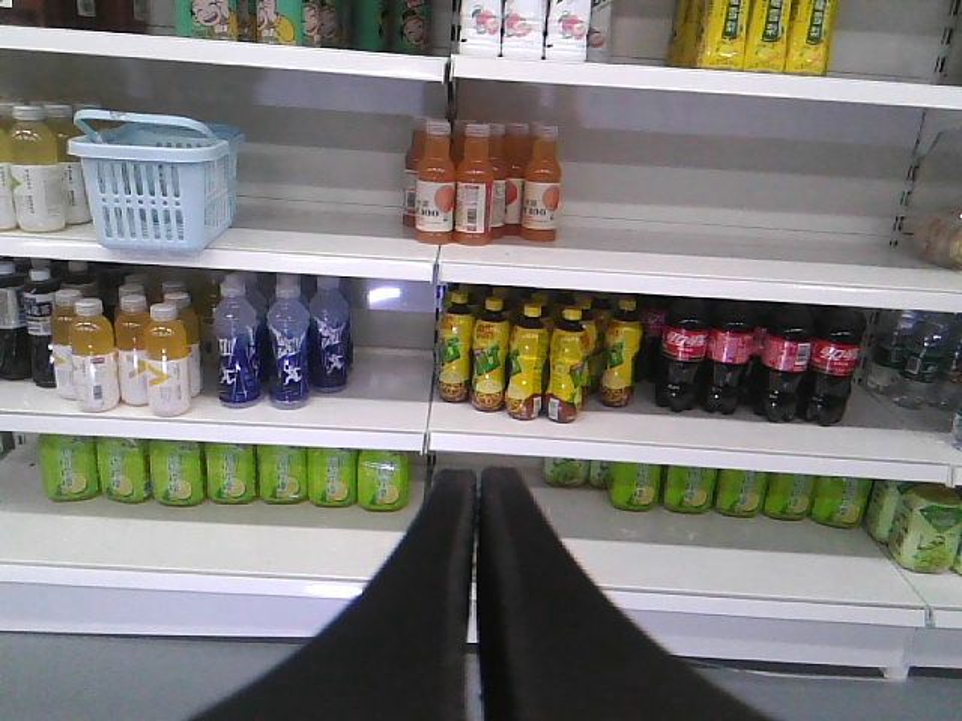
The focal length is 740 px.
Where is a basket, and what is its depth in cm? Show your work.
Location: (158, 171)
Edge pixels: (85, 177), (234, 189)
Span in the image = √((234 - 85)² + (189 - 177)²) = 149 px
Actual span ≈ 22.6 cm
Distance = focal length × actual span / span in the image = 740 × 22.6 / 149 = 112.2 cm
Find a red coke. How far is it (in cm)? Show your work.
Location: (686, 323)
Edge pixels: (660, 351), (703, 357)
Span in the image = √((703 - 660)² + (357 - 351)²) = 43 px
Actual span ≈ 7.7 cm
Distance = focal length × actual span / span in the image = 740 × 7.7 / 43 = 132.5 cm
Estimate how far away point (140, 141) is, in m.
1.180
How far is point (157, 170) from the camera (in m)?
1.036
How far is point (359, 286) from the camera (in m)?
1.538
